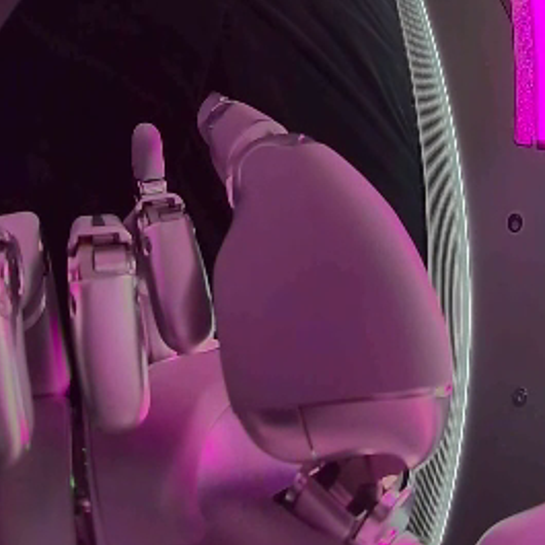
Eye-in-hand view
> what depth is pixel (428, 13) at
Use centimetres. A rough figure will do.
From the lens, pixel (428, 13) is about 182 cm away.
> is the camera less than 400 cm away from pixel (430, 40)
yep
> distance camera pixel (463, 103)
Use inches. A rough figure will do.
The z-distance from the camera to pixel (463, 103) is 64 in.
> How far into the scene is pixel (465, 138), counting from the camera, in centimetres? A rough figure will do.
From the viewpoint of this photo, pixel (465, 138) is 162 cm away.
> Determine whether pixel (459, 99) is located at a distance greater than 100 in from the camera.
nope
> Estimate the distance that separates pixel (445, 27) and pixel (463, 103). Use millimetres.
The distance of pixel (445, 27) from pixel (463, 103) is about 617 mm.
